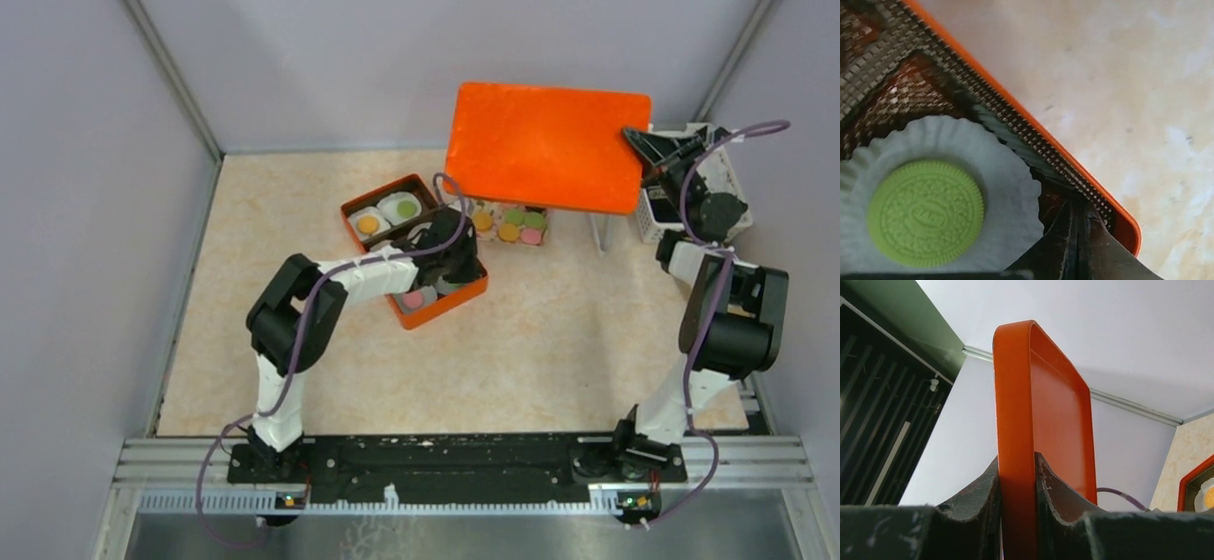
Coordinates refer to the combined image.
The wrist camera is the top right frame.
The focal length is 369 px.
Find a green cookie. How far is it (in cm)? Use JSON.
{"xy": [926, 212], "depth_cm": 13.6}
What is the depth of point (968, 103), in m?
0.143
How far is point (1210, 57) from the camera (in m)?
0.216
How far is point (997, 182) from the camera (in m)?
0.148
